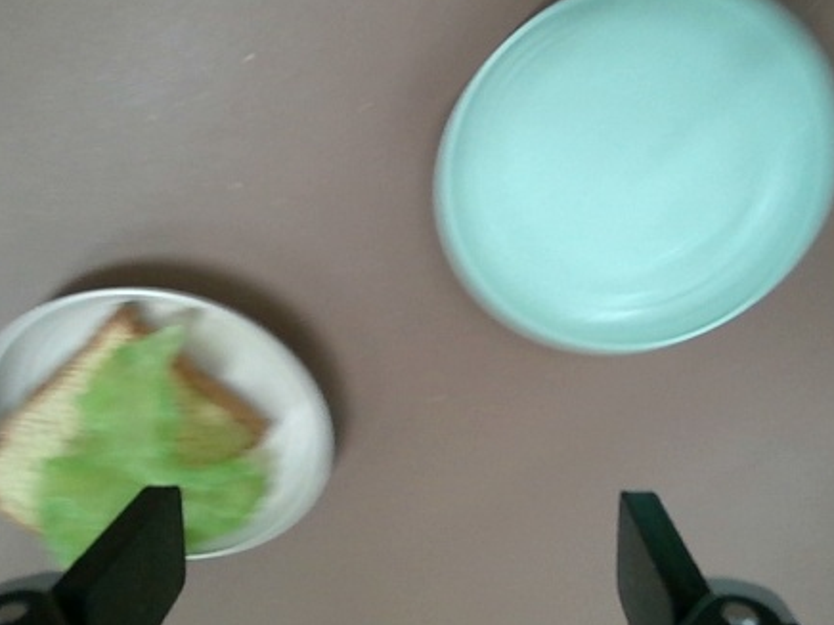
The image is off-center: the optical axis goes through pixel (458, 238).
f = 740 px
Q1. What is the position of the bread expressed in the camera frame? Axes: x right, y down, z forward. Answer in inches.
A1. (-9.2, 4.2, 16.2)

